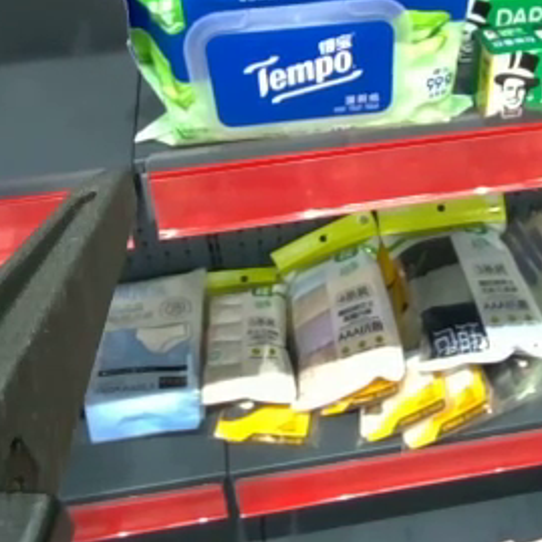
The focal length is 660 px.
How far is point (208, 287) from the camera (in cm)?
76.7
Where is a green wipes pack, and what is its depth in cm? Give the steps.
Pixel: (299, 37)
Opposite edges: (134, 50), (463, 18)
Span in the image = √((463 − 134)² + (50 − 18)²) = 331 px
Physical span ≈ 14.2 cm
Depth = focal length × physical span / span in the image = 660 × 14.2 / 331 = 28.3 cm
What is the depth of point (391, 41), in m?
0.280
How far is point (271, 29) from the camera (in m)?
0.271
